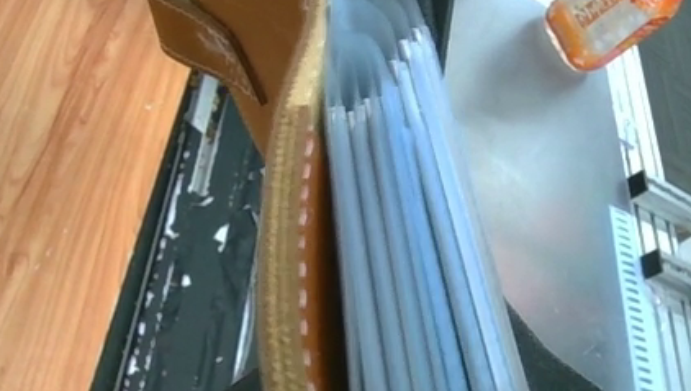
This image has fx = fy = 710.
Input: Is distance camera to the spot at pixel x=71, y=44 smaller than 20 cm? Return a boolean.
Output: False
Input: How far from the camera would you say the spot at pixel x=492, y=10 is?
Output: 82.2 cm.
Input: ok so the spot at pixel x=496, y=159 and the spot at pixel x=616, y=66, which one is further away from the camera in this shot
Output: The spot at pixel x=616, y=66.
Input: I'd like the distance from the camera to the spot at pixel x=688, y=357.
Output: 72.6 cm.
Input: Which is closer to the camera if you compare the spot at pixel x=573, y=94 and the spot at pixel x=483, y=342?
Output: The spot at pixel x=483, y=342.
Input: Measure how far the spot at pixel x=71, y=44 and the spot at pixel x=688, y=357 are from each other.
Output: 66.0 cm.
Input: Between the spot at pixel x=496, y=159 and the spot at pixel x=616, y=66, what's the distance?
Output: 36.7 cm.
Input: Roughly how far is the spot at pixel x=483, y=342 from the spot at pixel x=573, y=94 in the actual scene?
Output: 82.6 cm.
